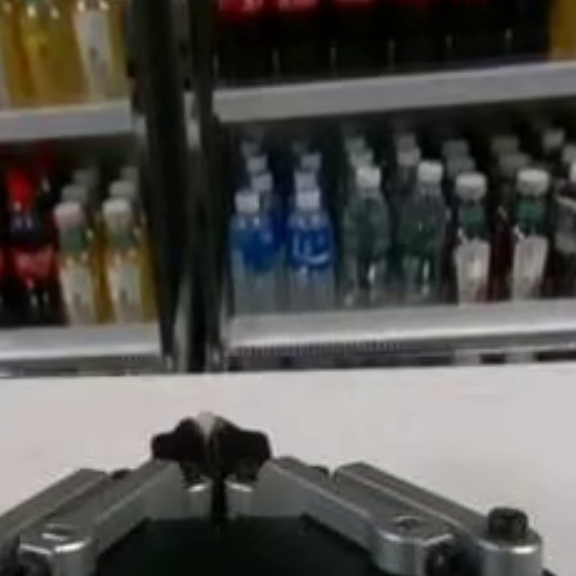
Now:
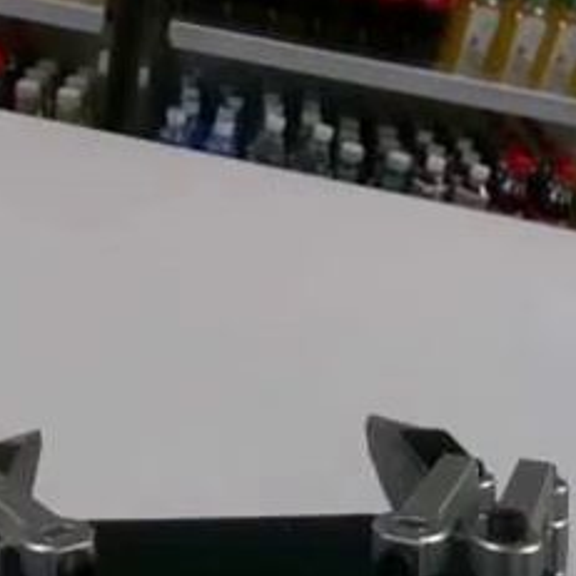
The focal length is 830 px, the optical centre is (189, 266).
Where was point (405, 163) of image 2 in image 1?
[541, 182]
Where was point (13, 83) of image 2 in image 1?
[50, 211]
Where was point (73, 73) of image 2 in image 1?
[117, 179]
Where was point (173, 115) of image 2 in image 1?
[243, 201]
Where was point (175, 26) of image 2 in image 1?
[219, 98]
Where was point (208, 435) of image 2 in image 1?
out of view
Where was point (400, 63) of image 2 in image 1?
[506, 65]
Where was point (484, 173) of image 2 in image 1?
out of view
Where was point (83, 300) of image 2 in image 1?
out of view
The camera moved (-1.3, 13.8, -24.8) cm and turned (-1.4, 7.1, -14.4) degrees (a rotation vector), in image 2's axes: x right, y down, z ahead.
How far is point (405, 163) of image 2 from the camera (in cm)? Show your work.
Same point in image 1: (541, 182)
Lens distortion: small
Corrected for the turn = (541, 182) rotated by (1.4, -7.1, 14.4) degrees = (438, 240)
Parallax in y = 240 - 163 = 77 px
Pixels from centre = 240 - 266 = -26 px
Depth = (focal length × move down - pixels from centre × move ahead) / parallax = (830 × 13.8 - (-26) × (-24.8)) / 77 = (11454 - 644.8) / 77 = 10809.2 / 77 = 140.4 cm
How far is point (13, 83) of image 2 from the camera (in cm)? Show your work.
Same point in image 1: (50, 211)
Lens distortion: small
Corrected for the turn = (50, 211) rotated by (1.4, -7.1, 14.4) degrees = (-36, 142)
Parallax in y = 142 - 83 = 59 px
Pixels from centre = 142 - 266 = -124 px
Depth = (focal length × move down - pixels from centre × move ahead) / parallax = (830 × 13.8 - (-124) × (-24.8)) / 59 = (11454 - 3075.2) / 59 = 8378.8 / 59 = 142.0 cm
